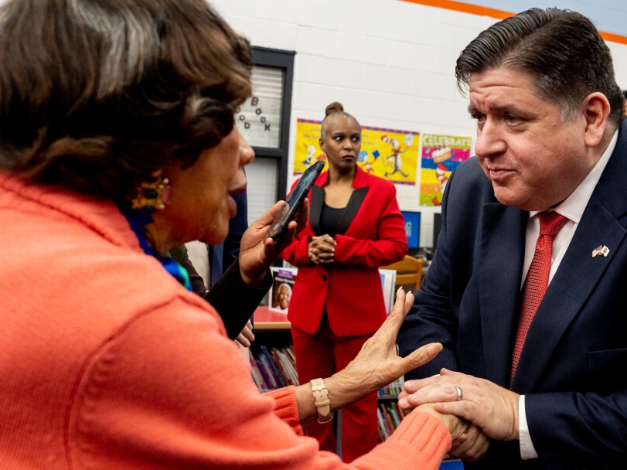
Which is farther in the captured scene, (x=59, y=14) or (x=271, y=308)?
(x=271, y=308)

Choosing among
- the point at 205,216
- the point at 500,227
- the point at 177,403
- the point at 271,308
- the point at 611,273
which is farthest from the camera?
the point at 271,308

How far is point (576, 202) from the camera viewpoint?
133 centimetres

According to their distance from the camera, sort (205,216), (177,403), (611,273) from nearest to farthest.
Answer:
(177,403) → (205,216) → (611,273)

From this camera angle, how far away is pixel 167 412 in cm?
69

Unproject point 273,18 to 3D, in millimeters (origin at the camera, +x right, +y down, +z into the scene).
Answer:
(-285, -1535, 4302)

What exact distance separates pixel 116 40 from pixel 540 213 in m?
1.04

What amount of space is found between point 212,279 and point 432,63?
10.1 ft

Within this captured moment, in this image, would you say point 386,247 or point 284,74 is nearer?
point 386,247

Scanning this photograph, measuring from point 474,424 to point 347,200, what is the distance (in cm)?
202

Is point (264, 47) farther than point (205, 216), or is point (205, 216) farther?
point (264, 47)

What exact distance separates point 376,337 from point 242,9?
3.41 m

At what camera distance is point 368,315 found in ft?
10.1

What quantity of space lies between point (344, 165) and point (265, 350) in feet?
4.15

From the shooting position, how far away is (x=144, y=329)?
2.16 ft

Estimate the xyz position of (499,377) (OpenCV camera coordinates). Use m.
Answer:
(0.42, 0.33, 1.37)

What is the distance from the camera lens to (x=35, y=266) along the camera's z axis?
0.66 meters

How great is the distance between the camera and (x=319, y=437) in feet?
10.3

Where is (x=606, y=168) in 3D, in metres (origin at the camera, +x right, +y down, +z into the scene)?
(0.63, -0.14, 1.29)

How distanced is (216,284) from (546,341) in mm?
821

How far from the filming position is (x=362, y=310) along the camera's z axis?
3.07 meters

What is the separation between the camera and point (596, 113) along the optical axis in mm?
1268

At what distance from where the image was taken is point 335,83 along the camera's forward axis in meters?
4.47
